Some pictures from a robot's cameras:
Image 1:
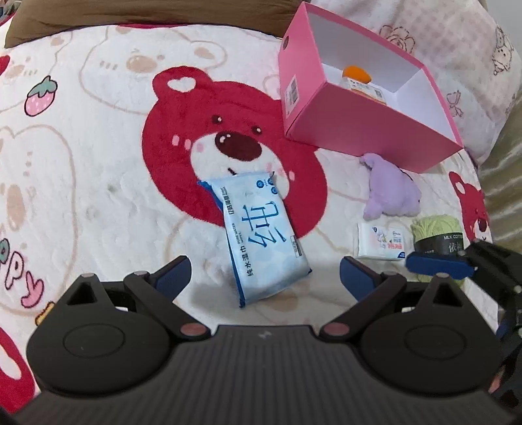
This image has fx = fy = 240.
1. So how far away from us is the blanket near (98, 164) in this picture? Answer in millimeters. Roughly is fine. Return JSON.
{"answer_mm": 213}
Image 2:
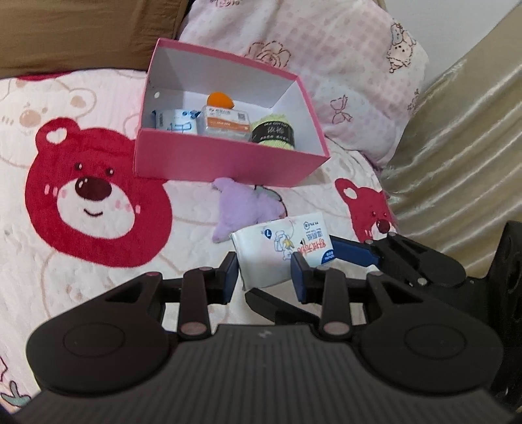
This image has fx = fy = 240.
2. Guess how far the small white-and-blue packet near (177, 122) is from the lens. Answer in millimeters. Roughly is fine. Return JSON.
{"answer_mm": 358}
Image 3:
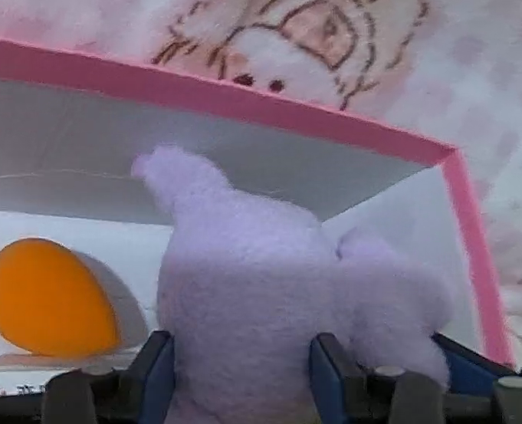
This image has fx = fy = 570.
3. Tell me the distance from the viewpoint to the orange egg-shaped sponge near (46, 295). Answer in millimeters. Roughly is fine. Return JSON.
{"answer_mm": 180}
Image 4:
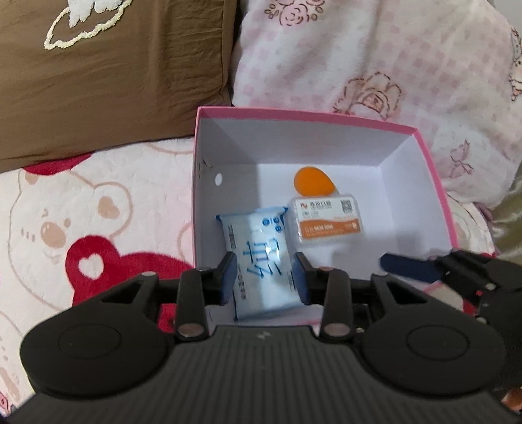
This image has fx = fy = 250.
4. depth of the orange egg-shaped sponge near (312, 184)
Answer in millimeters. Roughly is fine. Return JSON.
{"answer_mm": 301}
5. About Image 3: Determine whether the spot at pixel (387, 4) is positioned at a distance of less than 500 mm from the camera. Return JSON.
{"answer": true}
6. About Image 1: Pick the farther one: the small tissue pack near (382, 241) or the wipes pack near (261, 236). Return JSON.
{"answer": "small tissue pack"}
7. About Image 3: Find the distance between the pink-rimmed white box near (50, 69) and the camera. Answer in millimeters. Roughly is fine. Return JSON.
{"answer_mm": 136}
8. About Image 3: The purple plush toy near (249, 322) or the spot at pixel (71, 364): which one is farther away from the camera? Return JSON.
{"answer": "spot at pixel (71, 364)"}
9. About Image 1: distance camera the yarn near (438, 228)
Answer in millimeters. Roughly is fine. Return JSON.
{"answer_mm": 269}
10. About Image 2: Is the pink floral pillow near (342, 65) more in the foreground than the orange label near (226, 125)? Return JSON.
{"answer": false}
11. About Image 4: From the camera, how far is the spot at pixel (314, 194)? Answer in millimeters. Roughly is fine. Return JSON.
{"answer_mm": 301}
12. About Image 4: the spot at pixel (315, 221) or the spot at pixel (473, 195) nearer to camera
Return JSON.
{"answer": "spot at pixel (315, 221)"}
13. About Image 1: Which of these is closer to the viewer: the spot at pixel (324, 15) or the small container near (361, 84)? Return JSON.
{"answer": "spot at pixel (324, 15)"}
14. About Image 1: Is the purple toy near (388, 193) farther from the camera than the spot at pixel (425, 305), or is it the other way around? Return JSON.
{"answer": "purple toy near (388, 193)"}
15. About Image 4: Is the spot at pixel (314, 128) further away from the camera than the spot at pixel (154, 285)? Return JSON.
{"answer": true}
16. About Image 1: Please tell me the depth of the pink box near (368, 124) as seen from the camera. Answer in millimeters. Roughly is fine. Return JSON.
{"answer_mm": 263}
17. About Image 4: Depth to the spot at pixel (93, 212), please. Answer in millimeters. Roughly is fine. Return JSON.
{"answer_mm": 267}
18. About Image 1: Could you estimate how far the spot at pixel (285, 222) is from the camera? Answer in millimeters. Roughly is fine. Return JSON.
{"answer_mm": 235}
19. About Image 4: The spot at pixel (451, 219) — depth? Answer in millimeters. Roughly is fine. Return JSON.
{"answer_mm": 234}
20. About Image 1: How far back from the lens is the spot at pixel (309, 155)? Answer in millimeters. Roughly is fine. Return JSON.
{"answer_mm": 309}
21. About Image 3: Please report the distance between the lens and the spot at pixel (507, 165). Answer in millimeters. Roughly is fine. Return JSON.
{"answer_mm": 281}
